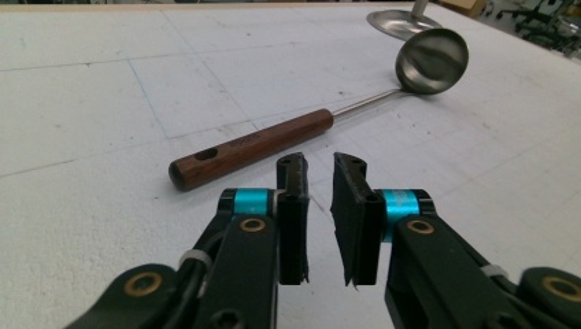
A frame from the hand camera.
Q: Would shifting the ladle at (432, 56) to the right, in the camera's view, reduce its clearance from the brown handle?
A: no
Q: To drop the ladle out of the shot soonest, which way should the camera pan, right or left?
A: left
Q: In pixel coordinates where y counts downward from the top row, which of the brown handle or the ladle has the smaller y value?
A: the ladle
